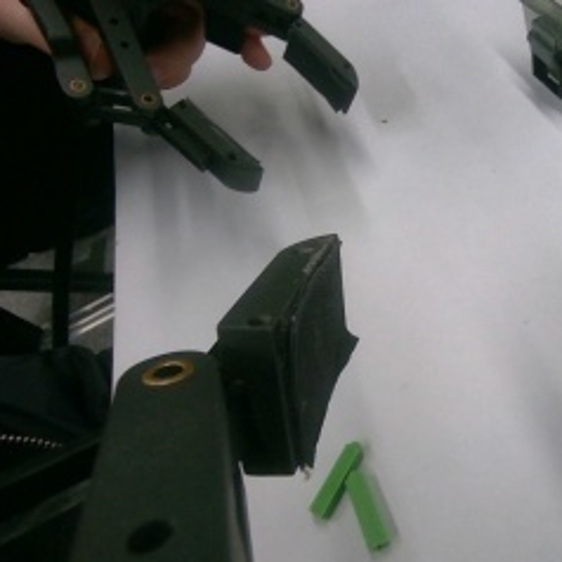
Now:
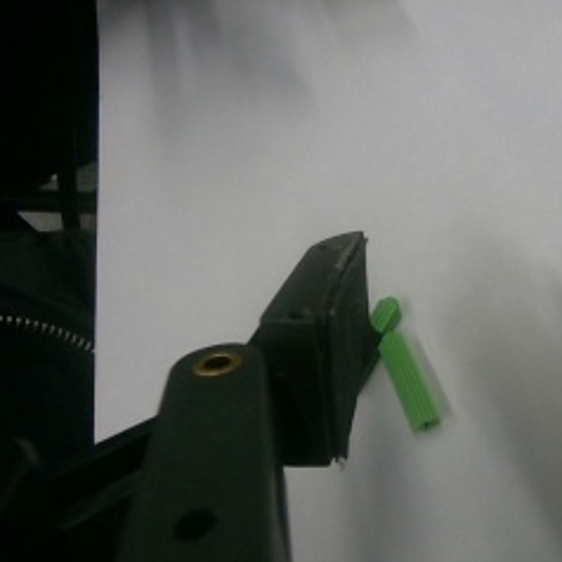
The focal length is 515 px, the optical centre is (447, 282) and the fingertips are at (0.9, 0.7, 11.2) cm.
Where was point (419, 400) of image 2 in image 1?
[374, 526]
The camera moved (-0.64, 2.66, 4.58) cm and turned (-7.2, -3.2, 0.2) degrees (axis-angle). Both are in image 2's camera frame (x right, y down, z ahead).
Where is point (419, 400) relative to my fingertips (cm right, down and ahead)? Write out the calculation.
In image 1: (374, 526)
Lens distortion: small
With the camera's turn undone = (374, 526) rotated by (7.2, 3.2, -0.2) degrees = (407, 450)
Disparity in y = 450 - 400 = 50 px
Pixels from centre = 450 - 282 = 168 px
Depth = (focal length * move down - pixels from centre * move ahead) / disparity = (515 * 2.66 - 168 * 4.58) / 50 = (1369.9 - 769.44) / 50 = 600.46 / 50 = 12.0 cm
Right of the camera = (x - centre x) * depth / focal length = (419 - 447) * 12.0 / 515 = -0.7 cm
Down from the camera = (y - centre y) * depth / focal length = (400 - 282) * 12.0 / 515 = 2.7 cm
Offset = (right, down, depth) - fingertips = (-0.7, 2.7, 12.0) - (0.9, 0.7, 11.2) = (-1.6, 2.0, 0.8) cm
Would the fingertips close on that exact spot? no
